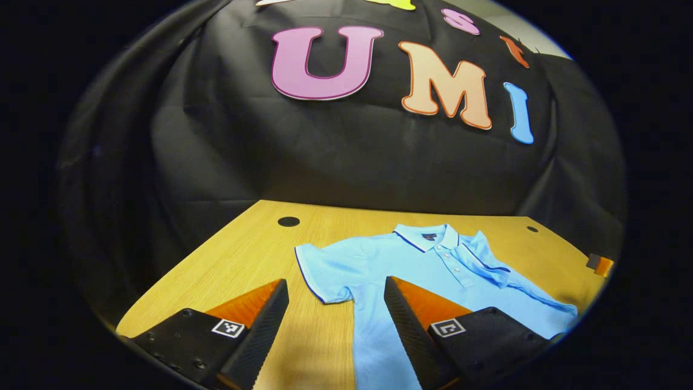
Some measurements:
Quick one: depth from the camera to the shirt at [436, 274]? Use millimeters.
273

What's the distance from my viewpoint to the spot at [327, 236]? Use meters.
0.394

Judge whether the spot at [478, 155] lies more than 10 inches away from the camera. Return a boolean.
True

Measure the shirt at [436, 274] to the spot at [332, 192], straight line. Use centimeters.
37.0

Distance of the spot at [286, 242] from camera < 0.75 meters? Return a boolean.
True

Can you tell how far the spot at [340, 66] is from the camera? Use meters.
0.422

